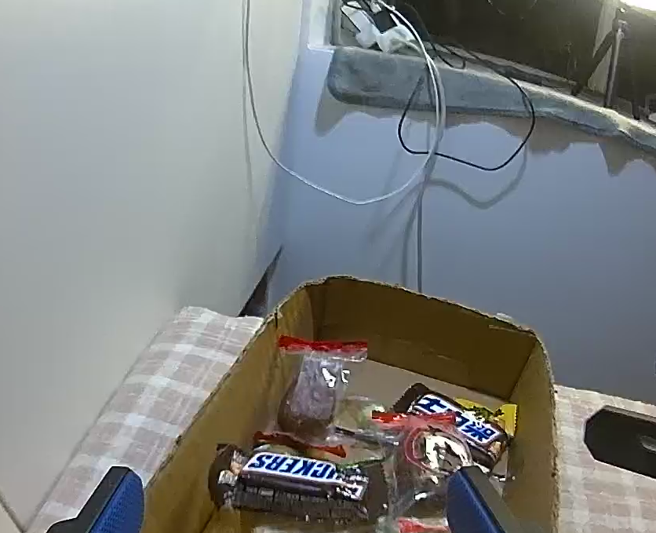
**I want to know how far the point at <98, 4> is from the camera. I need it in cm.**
Close to 21.2 centimeters.

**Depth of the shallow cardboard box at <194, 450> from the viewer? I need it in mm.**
Around 207 millimeters.

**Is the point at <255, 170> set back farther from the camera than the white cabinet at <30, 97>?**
Yes

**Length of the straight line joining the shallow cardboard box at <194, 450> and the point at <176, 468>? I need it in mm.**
It comes to 16 millimeters.

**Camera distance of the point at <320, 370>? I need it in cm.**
Close to 27.2 centimeters.

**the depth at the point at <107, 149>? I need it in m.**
It's roughly 0.259 meters from the lens.

